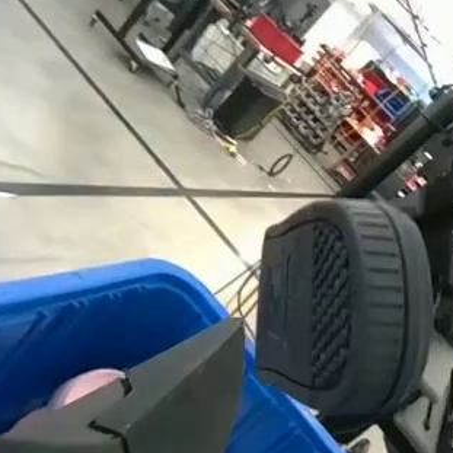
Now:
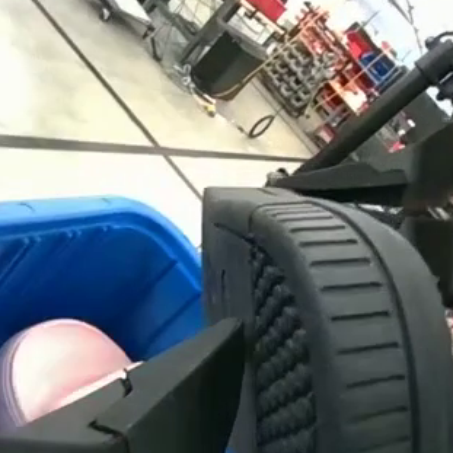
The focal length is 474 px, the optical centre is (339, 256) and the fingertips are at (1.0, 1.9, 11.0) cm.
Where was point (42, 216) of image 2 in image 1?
[90, 282]
